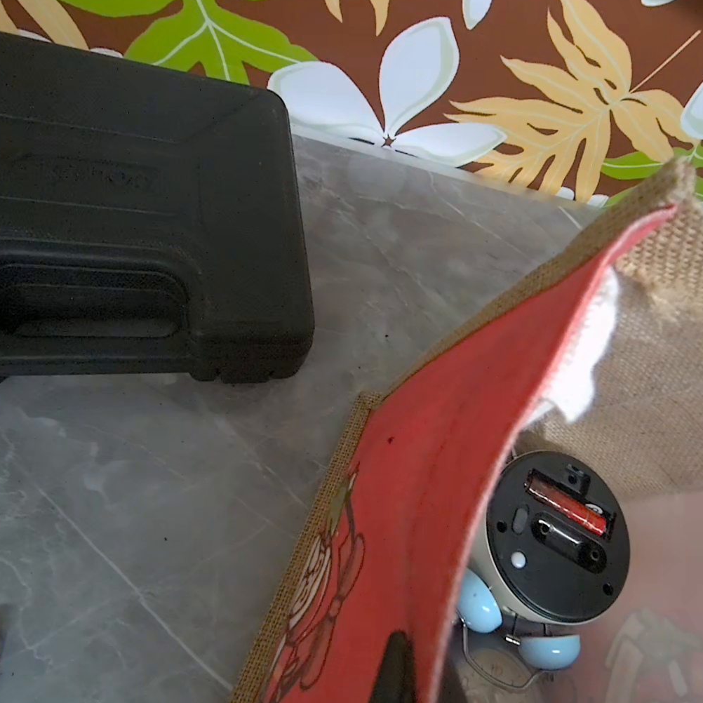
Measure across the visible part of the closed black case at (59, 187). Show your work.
Physical span: about 18.6 cm
Endpoints: (18, 375), (89, 53)
Span in the image = sqrt((89 - 18)^2 + (375 - 53)^2) = 330 px
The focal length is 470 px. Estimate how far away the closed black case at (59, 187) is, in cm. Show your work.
Depth = focal length * physical span / span in the image = 470 * 18.6 / 330 = 26.5 cm
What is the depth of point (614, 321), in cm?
16.5
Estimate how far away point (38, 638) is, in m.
0.23
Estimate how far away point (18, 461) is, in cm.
25.6
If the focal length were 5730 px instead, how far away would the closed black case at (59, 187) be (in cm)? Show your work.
Depth = focal length * physical span / span in the image = 5730 * 18.6 / 330 = 323.0 cm
